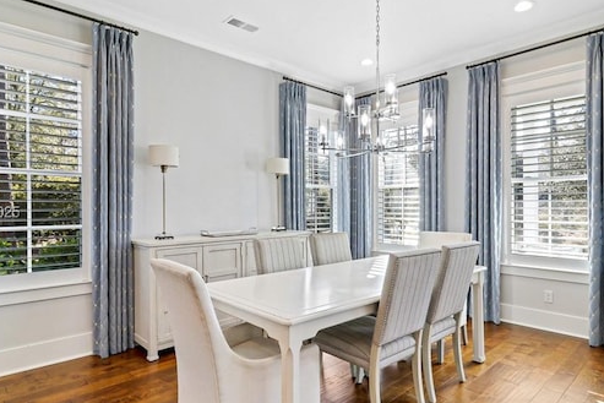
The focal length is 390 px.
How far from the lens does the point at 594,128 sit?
11.1 ft

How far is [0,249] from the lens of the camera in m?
2.99

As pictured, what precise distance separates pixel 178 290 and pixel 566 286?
12.3 ft

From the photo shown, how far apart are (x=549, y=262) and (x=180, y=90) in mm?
4113

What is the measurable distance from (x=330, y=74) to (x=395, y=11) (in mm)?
1772

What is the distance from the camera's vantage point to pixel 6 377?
288 centimetres

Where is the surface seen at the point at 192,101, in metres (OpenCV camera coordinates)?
(-1.11, -1.02, 4.05)

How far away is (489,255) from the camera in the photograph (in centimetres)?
407

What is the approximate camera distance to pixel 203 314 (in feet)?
5.20

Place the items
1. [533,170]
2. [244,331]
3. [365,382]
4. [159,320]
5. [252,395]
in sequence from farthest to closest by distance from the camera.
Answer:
[533,170], [159,320], [365,382], [244,331], [252,395]

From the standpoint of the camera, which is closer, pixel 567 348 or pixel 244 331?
pixel 244 331

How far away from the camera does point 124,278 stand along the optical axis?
134 inches

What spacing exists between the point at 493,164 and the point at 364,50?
188cm

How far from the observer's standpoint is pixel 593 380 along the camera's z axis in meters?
2.67

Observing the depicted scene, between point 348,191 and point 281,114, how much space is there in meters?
1.51

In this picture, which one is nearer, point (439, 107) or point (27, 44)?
point (27, 44)

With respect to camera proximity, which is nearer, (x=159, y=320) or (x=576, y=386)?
(x=576, y=386)

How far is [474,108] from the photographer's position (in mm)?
4242

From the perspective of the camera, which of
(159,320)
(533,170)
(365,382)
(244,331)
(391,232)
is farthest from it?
(391,232)

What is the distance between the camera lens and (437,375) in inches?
112

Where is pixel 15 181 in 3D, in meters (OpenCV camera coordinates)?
(-2.18, -0.15, 3.05)

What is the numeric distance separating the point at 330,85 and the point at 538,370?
13.6 feet

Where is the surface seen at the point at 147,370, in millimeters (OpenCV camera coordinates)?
(-1183, 1302, 2993)
